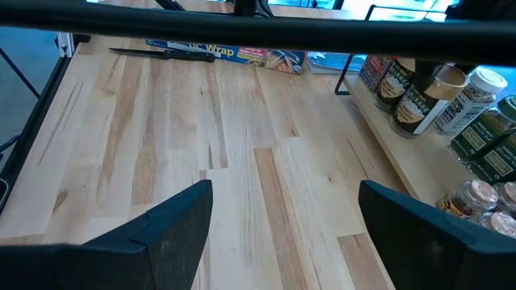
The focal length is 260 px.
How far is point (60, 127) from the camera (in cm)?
39.7
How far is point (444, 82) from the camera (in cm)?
36.6
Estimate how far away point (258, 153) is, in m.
0.423
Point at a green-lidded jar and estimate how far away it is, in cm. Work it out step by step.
Position in the image: (493, 125)
Opposite edges: (478, 116), (497, 142)
Span in the image = √((497 - 478)² + (142 - 116)²) = 32 px
Actual span ≈ 4.4 cm
Depth = focal length · actual span / span in the image = 260 · 4.4 / 32 = 35.8 cm
